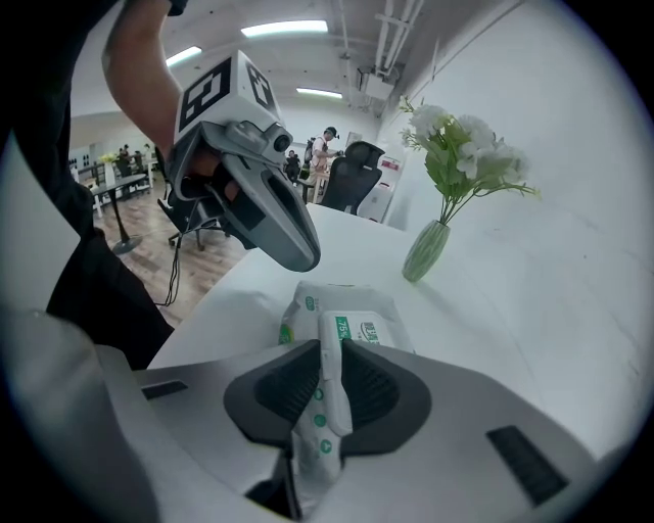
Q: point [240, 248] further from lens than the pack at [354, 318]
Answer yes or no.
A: yes
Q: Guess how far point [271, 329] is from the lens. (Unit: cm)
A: It's about 15.6cm away.
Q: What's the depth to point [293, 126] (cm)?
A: It's about 421.9cm away.
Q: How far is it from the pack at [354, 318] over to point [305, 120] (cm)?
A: Best guess: 633.3cm.
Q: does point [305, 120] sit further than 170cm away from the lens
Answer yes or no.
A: yes
